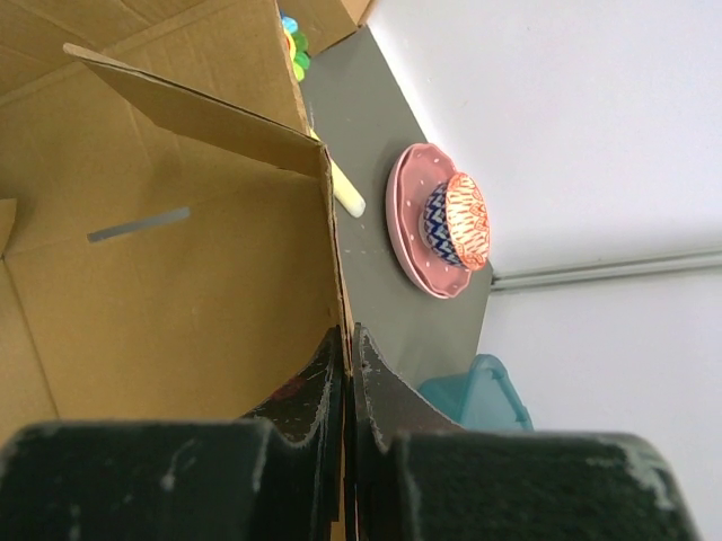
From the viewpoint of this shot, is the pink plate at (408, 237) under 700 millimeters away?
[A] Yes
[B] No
A
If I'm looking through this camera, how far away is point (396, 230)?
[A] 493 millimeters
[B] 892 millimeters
A
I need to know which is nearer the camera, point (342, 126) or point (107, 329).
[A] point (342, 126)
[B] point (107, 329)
B
